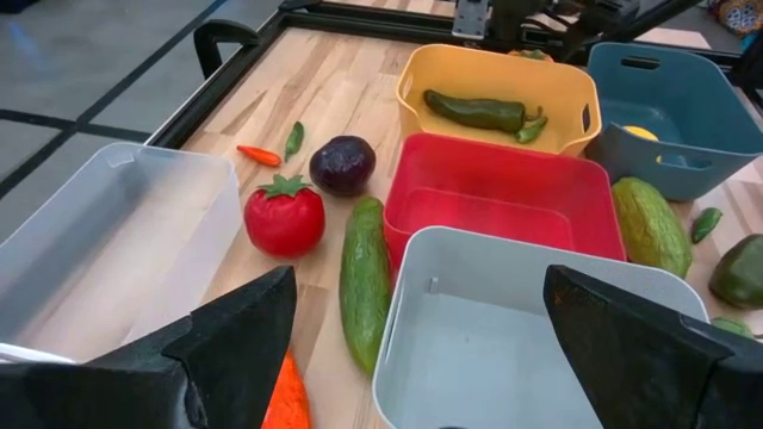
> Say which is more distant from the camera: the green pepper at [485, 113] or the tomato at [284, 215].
The green pepper.
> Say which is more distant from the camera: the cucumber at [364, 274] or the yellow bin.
The yellow bin.
